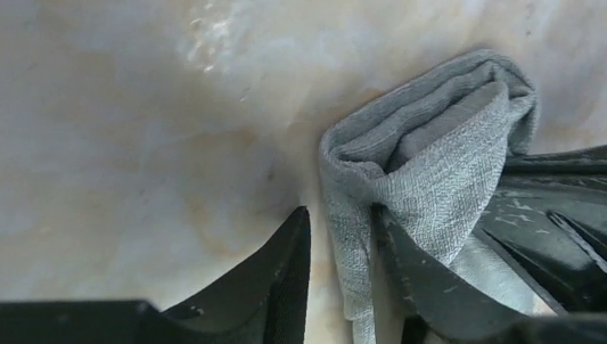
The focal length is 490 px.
closer one? pixel [234, 213] / pixel [580, 76]
A) pixel [580, 76]
B) pixel [234, 213]

B

What's the as-the-crow-flies distance from pixel [32, 55] to the napkin at [441, 155]?
A) 10.0 cm
B) 4.0 cm
C) 15.8 cm
D) 6.3 cm

A

Which is closest to the camera between pixel [175, 95] and the napkin at [441, 155]?
A) pixel [175, 95]
B) the napkin at [441, 155]

A

distance from camera to pixel [178, 16]?
A) 5.7 cm
B) 10.5 cm
C) 36.3 cm
D) 19.5 cm

B

What's the length of the vector from pixel [580, 76] to pixel [178, 16]?
A) 17.9 cm
B) 28.1 cm
C) 44.0 cm
D) 69.0 cm

A

